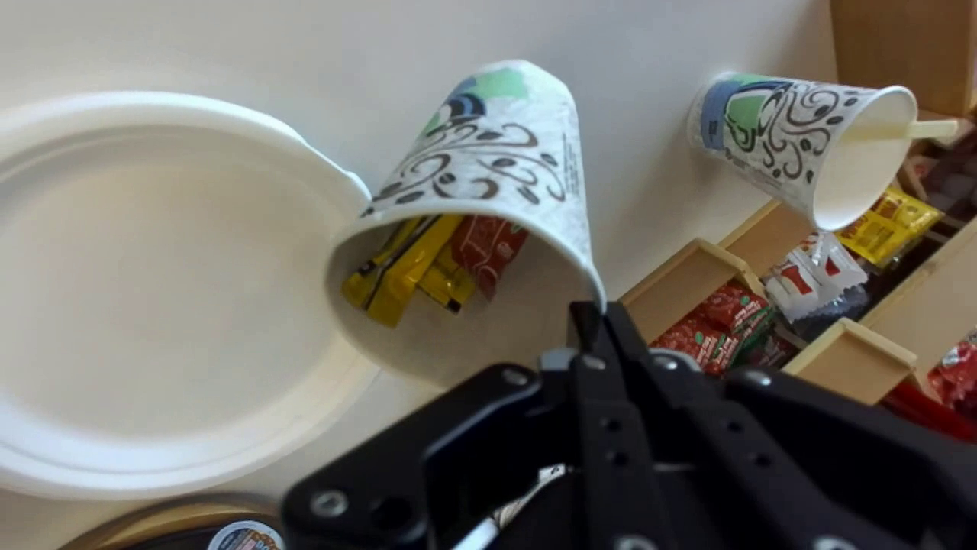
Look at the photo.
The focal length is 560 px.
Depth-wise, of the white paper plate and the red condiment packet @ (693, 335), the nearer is the white paper plate.
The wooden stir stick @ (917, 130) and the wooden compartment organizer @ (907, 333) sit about 13.3 cm from each other.
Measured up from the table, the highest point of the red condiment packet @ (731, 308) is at 7.6 cm.
